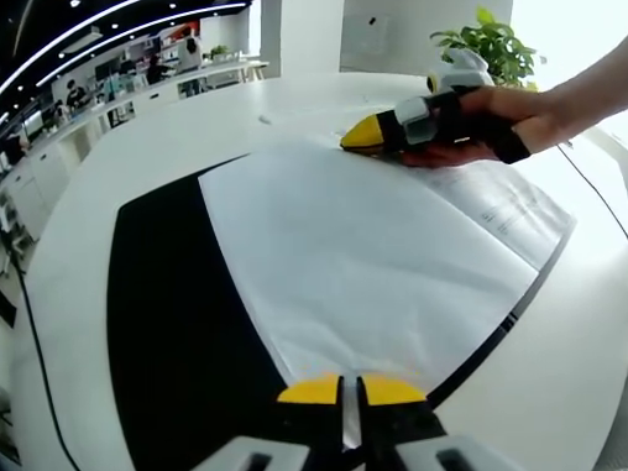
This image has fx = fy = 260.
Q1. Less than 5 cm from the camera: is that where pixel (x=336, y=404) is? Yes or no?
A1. No

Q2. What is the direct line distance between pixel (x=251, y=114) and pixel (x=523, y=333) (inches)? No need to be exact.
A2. ~21 in

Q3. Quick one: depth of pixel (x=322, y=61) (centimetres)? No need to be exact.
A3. ~248 cm

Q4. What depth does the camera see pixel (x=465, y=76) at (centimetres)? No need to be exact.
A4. ~20 cm

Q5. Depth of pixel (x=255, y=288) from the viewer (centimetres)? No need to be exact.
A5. ~16 cm

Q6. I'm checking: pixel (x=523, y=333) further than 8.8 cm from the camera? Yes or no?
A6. Yes

